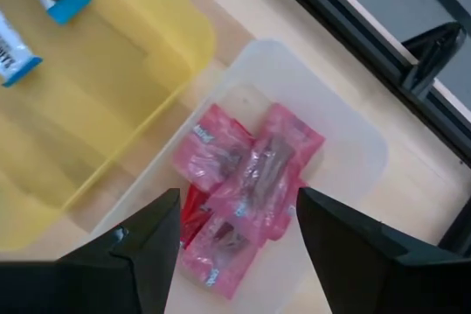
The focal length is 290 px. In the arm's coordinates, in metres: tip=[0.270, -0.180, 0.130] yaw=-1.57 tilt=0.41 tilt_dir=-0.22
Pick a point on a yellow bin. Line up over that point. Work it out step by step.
Yellow bin: at (36, 135)
Where the gripper would land: (219, 184)
Offset right in the image ≈ -0.145 m
Offset up in the image ≈ 0.038 m
Image right, in the arm's axes = (cos(yaw), sin(yaw)) = (cos(-1.57), sin(-1.57)) = (0.001, -1.000)
Image up, in the arm's axes = (-sin(yaw), cos(yaw)) = (1.000, 0.001)
Move = offset right * image right + offset up * image up = -0.145 * (0.001, -1.000) + 0.038 * (1.000, 0.001) = (0.038, 0.145) m
New position = tip + move = (0.270, -0.180) + (0.038, 0.145) = (0.308, -0.035) m
Length of the move = sqrt(0.038^2 + 0.145^2) = 0.150 m
Lined up already (within 0.02 m)? 0.150 >= 0.02, so no
